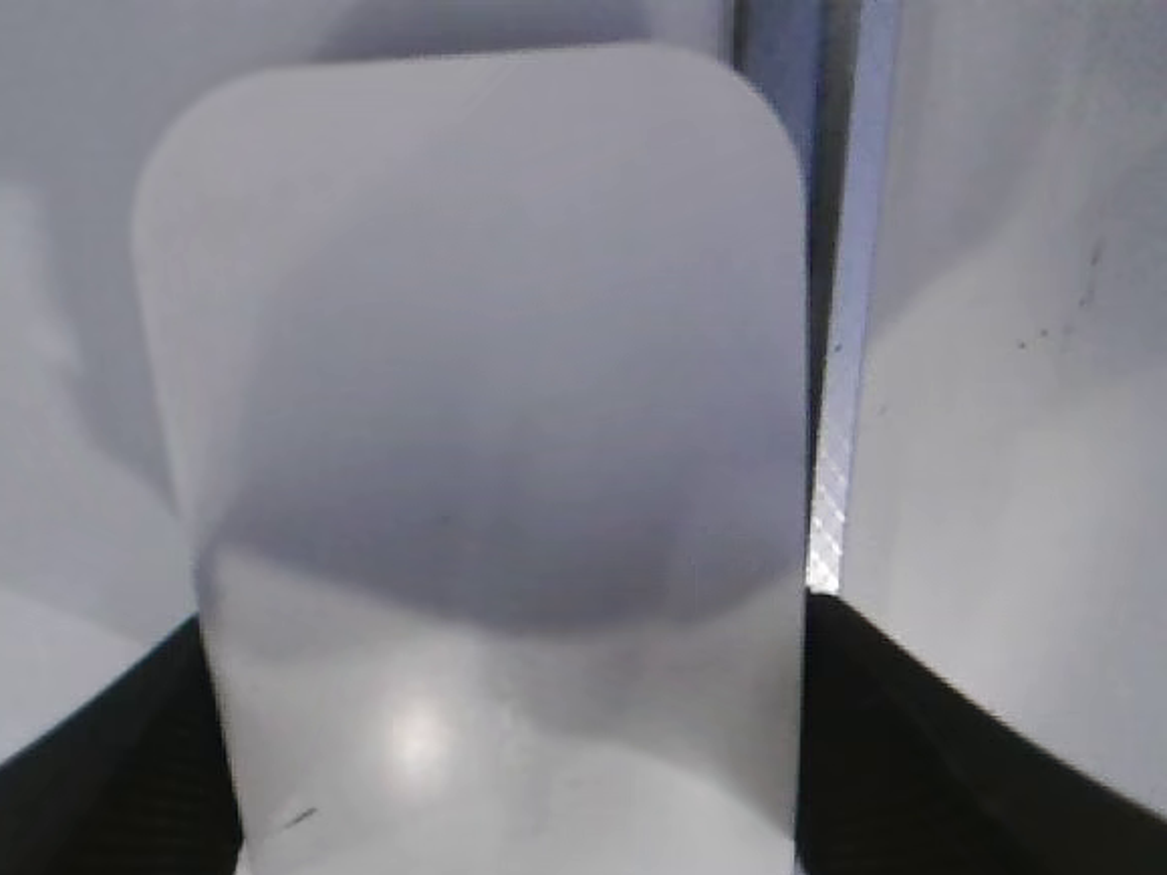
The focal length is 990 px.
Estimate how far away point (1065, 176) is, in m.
0.13
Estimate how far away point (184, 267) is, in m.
0.09
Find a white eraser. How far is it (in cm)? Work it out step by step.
Pixel: (482, 406)
Endpoints: (178, 505), (805, 505)
Span in the image = 805 - 178 = 627 px
Real span ~ 6.0 cm
Distance from the camera = focal length * real span / span in the image = 990 * 6.0 / 627 = 9.5 cm
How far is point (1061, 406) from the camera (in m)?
0.14
